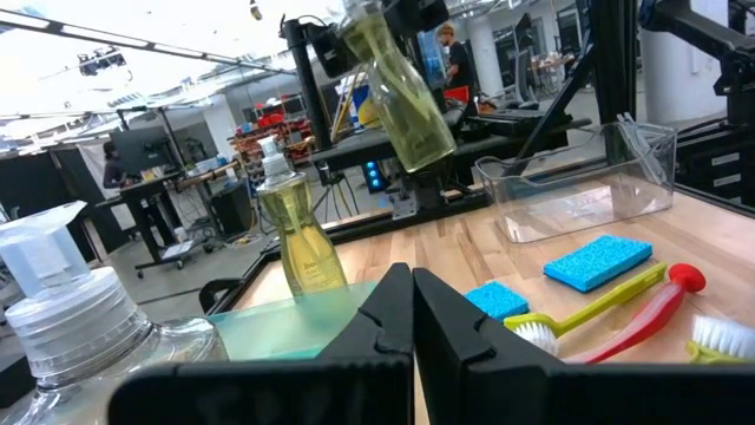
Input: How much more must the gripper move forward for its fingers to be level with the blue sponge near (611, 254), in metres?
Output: around 0.297 metres
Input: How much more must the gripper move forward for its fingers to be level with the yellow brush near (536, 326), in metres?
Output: around 0.174 metres
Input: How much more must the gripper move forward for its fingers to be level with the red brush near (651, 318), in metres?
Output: around 0.174 metres
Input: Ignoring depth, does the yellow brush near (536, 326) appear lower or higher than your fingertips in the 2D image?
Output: lower
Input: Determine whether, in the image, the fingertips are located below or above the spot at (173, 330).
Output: above
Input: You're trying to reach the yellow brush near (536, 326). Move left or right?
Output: right
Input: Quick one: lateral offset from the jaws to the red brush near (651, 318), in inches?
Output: right 8.5 inches
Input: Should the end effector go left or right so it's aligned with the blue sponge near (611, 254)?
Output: right
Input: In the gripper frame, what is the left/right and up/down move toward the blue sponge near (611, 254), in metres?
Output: right 0.252 metres, down 0.133 metres
